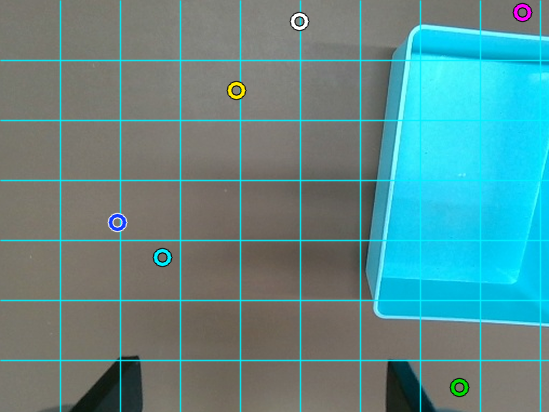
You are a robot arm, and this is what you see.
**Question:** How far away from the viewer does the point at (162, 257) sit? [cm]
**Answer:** 57.4cm, roughly.

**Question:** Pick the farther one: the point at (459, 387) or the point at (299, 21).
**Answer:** The point at (459, 387) is further.

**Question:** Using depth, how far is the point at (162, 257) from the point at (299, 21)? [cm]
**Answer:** About 35.0cm.

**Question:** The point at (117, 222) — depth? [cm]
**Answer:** Depth: 56.4cm.

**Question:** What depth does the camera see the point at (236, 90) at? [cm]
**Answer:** About 52.1cm from the camera.

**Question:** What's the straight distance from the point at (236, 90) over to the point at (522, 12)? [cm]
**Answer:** They're about 35.8cm apart.

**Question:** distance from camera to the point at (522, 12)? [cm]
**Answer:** Depth: 49.1cm.

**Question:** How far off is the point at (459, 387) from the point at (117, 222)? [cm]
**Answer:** roughly 55.6cm

